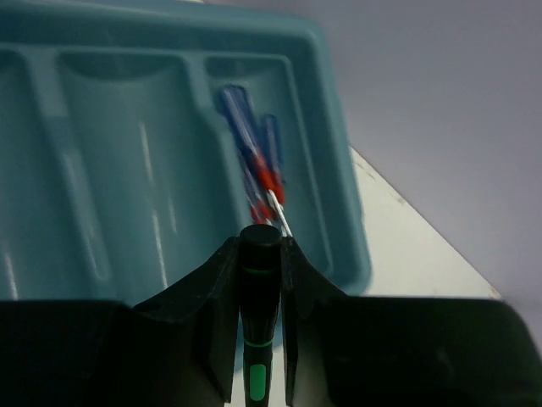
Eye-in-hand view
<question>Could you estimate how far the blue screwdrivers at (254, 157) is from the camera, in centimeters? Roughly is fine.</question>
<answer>Somewhere near 36 cm.</answer>
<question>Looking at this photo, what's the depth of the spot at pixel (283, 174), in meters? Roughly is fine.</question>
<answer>It's about 0.39 m away.</answer>
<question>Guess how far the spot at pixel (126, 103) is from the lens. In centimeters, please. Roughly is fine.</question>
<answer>Maybe 30 cm.</answer>
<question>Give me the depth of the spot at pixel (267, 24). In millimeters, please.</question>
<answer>I'd estimate 301 mm.</answer>
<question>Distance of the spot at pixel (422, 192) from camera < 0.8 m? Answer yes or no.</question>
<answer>Yes.</answer>
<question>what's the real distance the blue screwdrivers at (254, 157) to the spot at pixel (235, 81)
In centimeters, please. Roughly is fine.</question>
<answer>They're about 9 cm apart.</answer>
